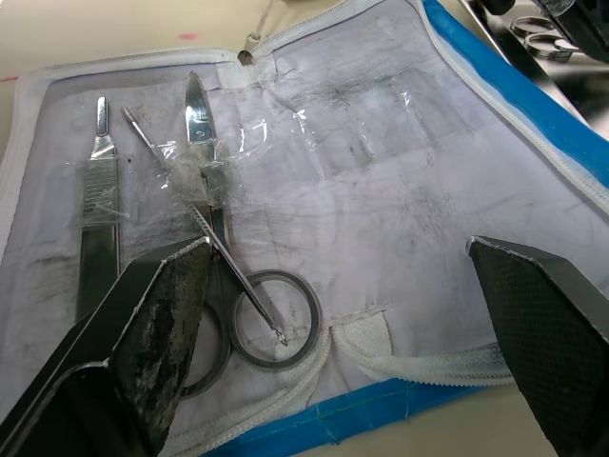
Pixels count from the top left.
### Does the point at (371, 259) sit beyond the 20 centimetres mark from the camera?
no

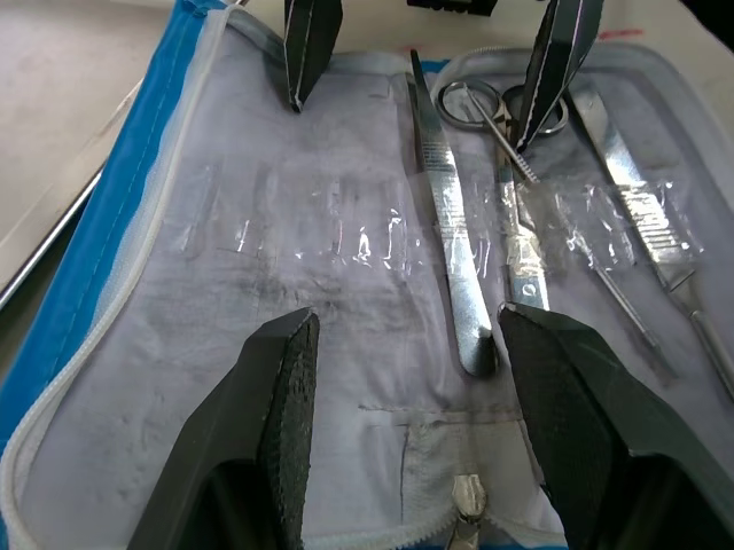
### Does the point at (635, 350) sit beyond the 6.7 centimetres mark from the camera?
yes

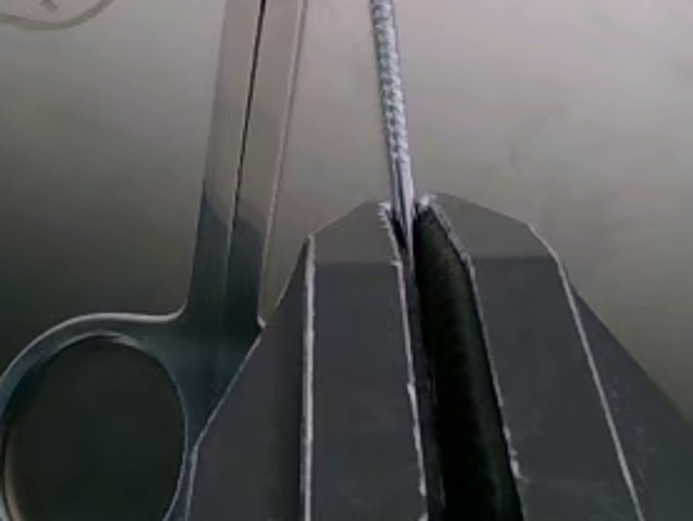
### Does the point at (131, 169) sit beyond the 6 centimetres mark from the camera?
yes

